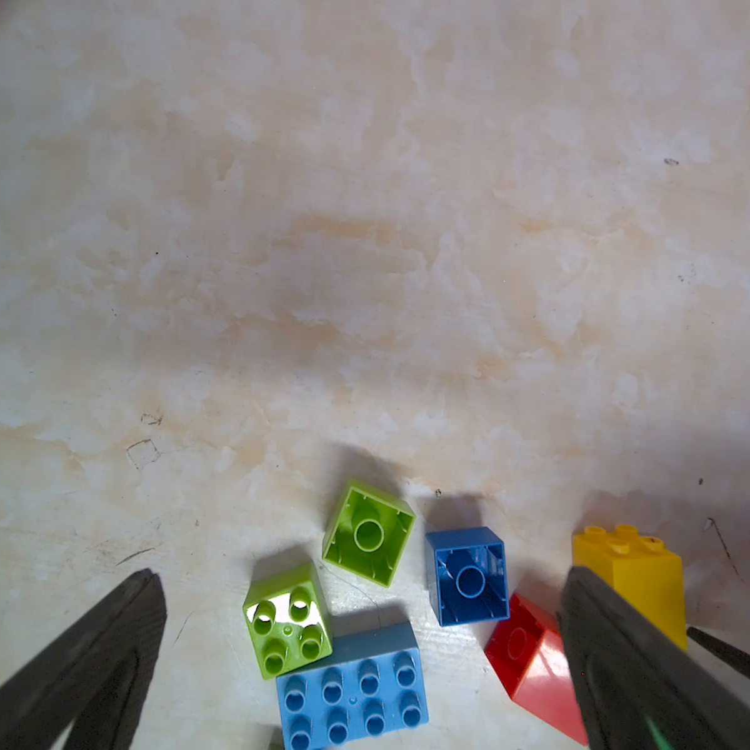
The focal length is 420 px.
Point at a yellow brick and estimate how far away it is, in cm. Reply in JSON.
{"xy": [632, 560], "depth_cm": 18.1}
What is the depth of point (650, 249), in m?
0.22
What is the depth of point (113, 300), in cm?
20.0
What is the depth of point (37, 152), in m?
0.20
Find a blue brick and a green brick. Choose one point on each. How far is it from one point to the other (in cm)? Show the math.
Blue brick: pixel (357, 696), depth ≈ 18.2 cm
Green brick: pixel (365, 540), depth ≈ 18.4 cm
Offset across the image ≈ 6.3 cm
Depth offset = 18.4 - 18.2 = 0.2 cm
Straight-line distance = √(offset across the image² + depth offset²) = √(6.3² + 0.2²) = 6.3 cm
